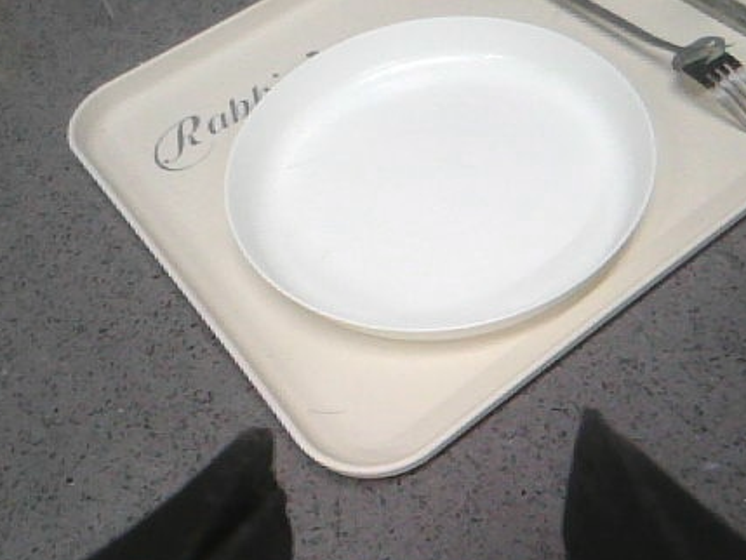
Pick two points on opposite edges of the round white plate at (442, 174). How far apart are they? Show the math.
Real span ≈ 18.0 cm
Opposite edges: (226, 177), (652, 177)
Span in the image = 652 − 226 = 426 px
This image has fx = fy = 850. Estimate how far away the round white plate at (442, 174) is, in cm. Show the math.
Depth = focal length × real span ÷ span in the image = 850 × 18.0 ÷ 426 = 35.9 cm
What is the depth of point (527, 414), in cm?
30.6
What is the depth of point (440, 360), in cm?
32.3
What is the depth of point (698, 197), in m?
0.36
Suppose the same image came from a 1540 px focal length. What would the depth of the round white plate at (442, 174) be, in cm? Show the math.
Depth = focal length × real span ÷ span in the image = 1540 × 18.0 ÷ 426 = 65.1 cm
